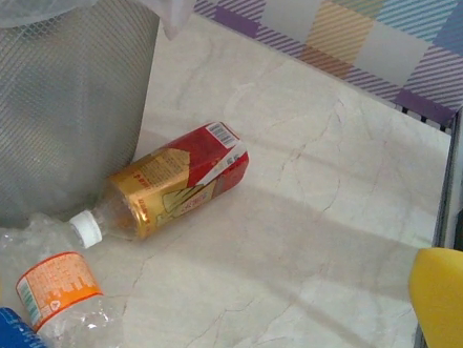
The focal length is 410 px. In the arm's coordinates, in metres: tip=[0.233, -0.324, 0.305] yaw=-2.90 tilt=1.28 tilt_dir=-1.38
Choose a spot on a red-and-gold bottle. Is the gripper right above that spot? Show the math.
Red-and-gold bottle: pixel (174, 182)
Spot straight below the gripper: below the picture
Error right in the picture ≈ 0.012 m
Error up in the picture ≈ 0.194 m
Picture right, in the arm's axes = (cos(yaw), sin(yaw)) = (cos(-2.90), sin(-2.90)) = (-0.971, -0.239)
Picture up, in the arm's axes = (-sin(yaw), cos(yaw)) = (0.239, -0.971)
Move = error right × picture right + error up × picture up = 0.012 × (-0.971, -0.239) + 0.194 × (0.239, -0.971) = (0.035, -0.191) m
Goal = tip + move = (0.233, -0.324) + (0.035, -0.191) = (0.268, -0.515) m
Length of the move = √(0.035² + (-0.191)²) = 0.194 m
Lined up (within 0.02 m)? 0.194 ≥ 0.02, so no
